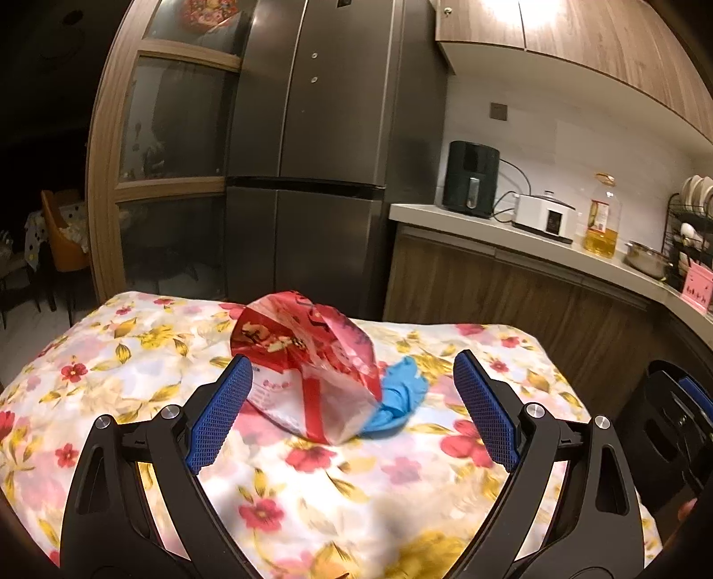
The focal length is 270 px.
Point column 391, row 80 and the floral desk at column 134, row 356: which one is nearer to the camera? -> The floral desk at column 134, row 356.
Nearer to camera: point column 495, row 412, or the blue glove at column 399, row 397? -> Point column 495, row 412.
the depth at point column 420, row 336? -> 16.5 inches.
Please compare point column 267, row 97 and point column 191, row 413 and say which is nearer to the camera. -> Point column 191, row 413.
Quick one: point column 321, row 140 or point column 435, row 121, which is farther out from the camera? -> Point column 435, row 121.
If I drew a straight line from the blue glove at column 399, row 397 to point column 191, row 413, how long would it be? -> 7.5 inches.
